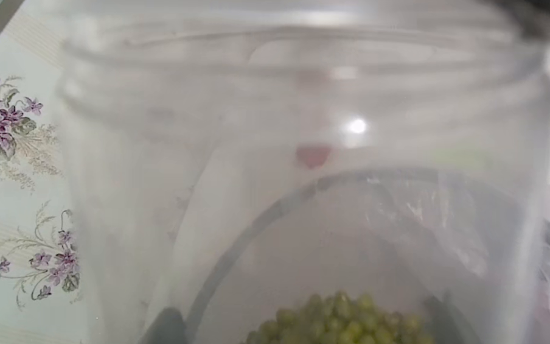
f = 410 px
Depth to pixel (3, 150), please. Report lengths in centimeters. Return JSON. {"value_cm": 56.5}
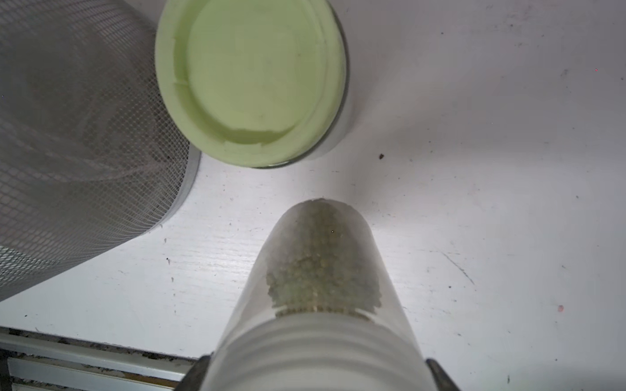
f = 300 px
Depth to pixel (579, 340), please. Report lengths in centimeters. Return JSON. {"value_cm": 22.1}
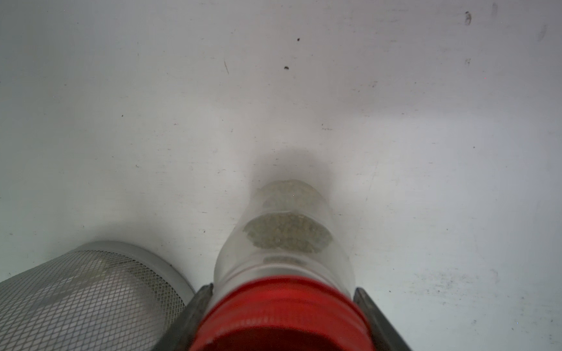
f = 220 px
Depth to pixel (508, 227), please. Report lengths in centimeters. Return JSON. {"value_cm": 18.5}
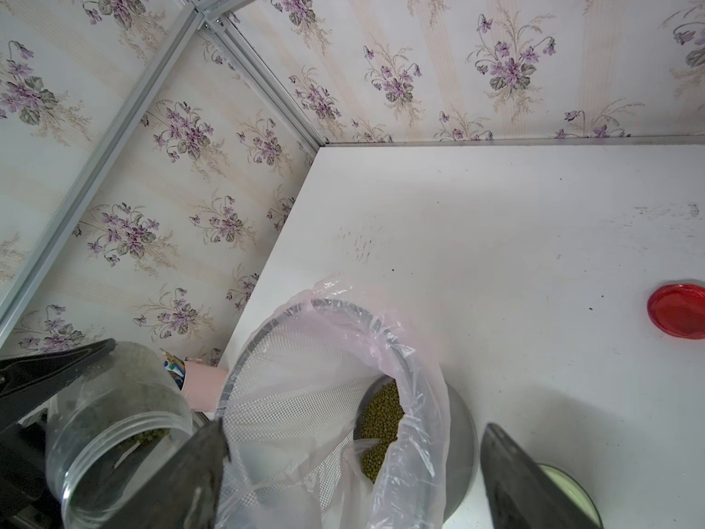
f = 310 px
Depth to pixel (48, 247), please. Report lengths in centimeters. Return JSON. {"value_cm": 50.8}
